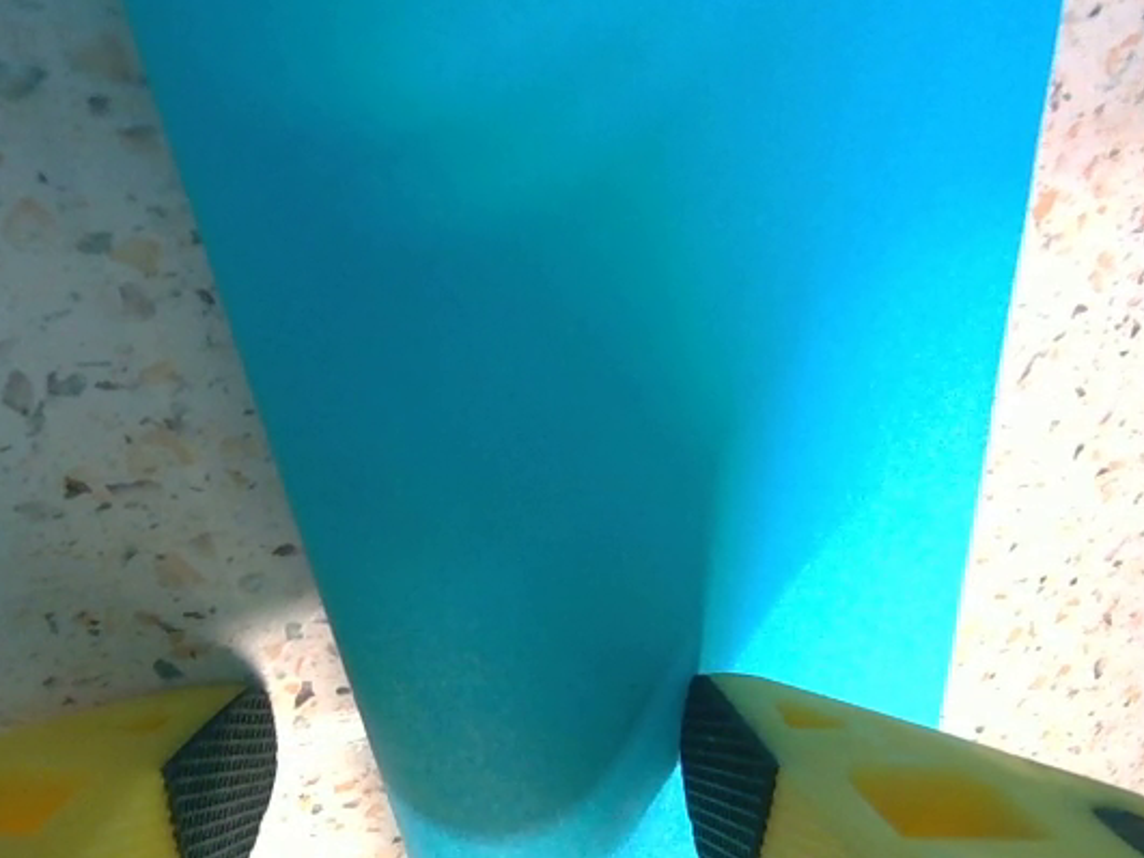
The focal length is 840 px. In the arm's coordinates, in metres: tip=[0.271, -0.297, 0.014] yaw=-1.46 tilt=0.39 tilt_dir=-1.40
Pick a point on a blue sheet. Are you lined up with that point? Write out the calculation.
Blue sheet: at (612, 199)
Where the gripper would land: (453, 684)
Gap right in the picture ≈ 0.016 m
Gap up in the picture ≈ 0.055 m
Picture right, in the arm's axes = (cos(yaw), sin(yaw)) = (cos(-1.46), sin(-1.46)) = (0.111, -0.994)
Picture up, in the arm's axes = (-sin(yaw), cos(yaw)) = (0.994, 0.111)
Move = gap right × picture right + gap up × picture up = 0.016 × (0.111, -0.994) + 0.055 × (0.994, 0.111) = (0.056, -0.010) m
Target = tip + move = (0.271, -0.297) + (0.056, -0.010) = (0.327, -0.307) m
Length of the move = √(0.056² + (-0.010)²) = 0.057 m
Lined up (within 0.02 m)? 0.057 ≥ 0.02, so no
